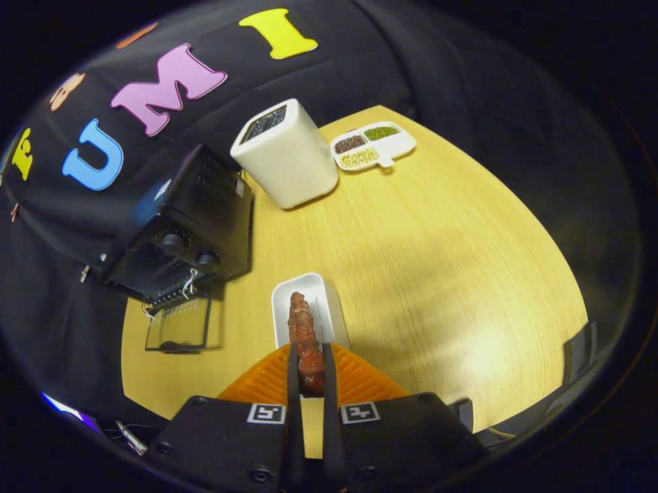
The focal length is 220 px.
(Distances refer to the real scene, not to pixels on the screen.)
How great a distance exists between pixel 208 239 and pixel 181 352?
298 millimetres

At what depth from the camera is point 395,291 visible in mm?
245

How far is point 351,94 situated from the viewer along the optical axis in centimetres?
59.5

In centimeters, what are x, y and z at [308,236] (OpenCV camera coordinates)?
(-3.2, -1.8, 34.9)

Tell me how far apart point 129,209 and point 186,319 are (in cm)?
69.9

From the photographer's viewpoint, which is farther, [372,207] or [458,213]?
[372,207]

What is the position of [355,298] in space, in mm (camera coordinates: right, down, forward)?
(32, 71, 262)

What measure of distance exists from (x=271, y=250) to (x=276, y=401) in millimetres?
319

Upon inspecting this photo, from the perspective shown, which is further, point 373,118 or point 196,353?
point 373,118

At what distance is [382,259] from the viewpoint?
273 millimetres

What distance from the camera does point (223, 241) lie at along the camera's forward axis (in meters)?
0.310

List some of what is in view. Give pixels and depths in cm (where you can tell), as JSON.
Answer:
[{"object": "oven", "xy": [186, 226], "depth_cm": 25.3}, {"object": "white tray", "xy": [330, 301], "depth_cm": 23.9}, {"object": "sausage", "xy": [306, 339]}, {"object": "table", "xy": [480, 287], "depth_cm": 20.0}]

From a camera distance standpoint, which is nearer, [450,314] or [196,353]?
[450,314]

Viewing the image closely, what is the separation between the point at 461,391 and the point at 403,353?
88 millimetres

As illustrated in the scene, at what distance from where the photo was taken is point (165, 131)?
1.645ft

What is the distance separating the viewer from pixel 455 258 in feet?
0.758

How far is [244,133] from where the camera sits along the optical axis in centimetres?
33.3

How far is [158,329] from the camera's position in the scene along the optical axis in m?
0.409
